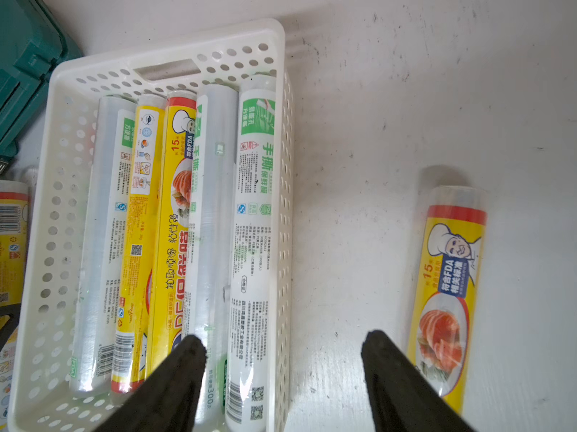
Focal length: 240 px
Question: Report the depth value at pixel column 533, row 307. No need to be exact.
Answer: 21cm

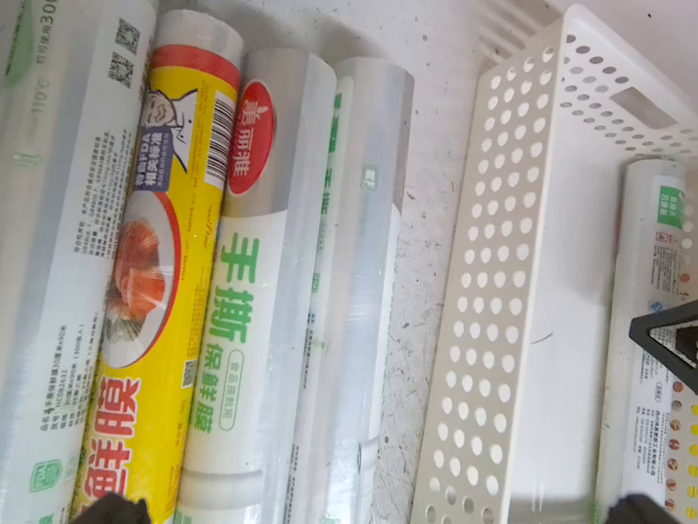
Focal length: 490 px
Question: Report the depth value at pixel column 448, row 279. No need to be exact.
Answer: 32cm

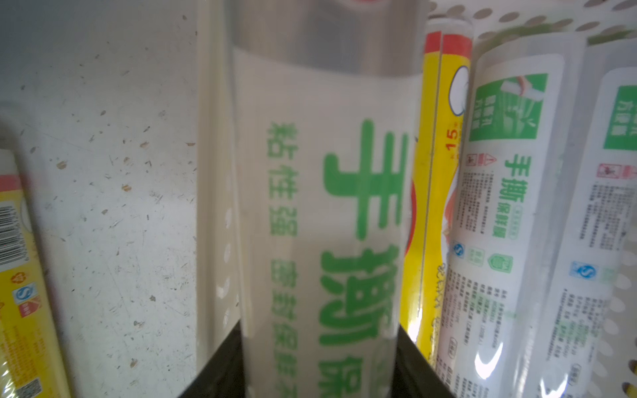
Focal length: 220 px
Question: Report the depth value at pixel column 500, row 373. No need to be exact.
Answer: 14cm

